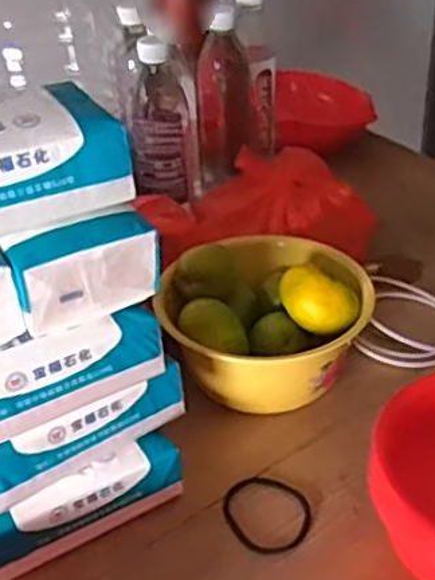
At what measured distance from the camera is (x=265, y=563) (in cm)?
57.5

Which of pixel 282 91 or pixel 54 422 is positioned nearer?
pixel 54 422

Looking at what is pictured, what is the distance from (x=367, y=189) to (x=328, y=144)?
0.321ft

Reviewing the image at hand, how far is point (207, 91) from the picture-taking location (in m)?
0.929

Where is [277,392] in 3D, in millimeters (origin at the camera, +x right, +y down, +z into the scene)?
(49, 84, 654)

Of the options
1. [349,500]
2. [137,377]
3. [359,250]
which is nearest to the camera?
[137,377]

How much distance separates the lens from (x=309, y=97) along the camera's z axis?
3.720 feet

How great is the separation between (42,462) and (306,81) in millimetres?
762

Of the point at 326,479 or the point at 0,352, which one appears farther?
the point at 326,479

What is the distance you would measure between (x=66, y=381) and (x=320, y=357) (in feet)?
0.757

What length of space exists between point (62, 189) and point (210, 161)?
487 mm

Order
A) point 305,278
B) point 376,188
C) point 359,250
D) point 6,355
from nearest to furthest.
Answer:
1. point 6,355
2. point 305,278
3. point 359,250
4. point 376,188

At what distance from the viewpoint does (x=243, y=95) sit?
0.925m

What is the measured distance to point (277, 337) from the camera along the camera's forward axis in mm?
696

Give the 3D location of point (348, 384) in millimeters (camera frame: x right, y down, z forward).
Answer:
(118, 85, 719)

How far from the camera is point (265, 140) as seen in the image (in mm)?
994

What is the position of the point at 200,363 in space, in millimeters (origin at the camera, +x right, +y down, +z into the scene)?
(-14, 61, 669)

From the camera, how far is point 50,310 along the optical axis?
0.502 metres

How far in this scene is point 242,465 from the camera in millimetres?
649

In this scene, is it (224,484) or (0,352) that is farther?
(224,484)

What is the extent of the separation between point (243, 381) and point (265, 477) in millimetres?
78

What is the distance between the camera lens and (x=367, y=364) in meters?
0.732

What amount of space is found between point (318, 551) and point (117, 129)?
32.6cm
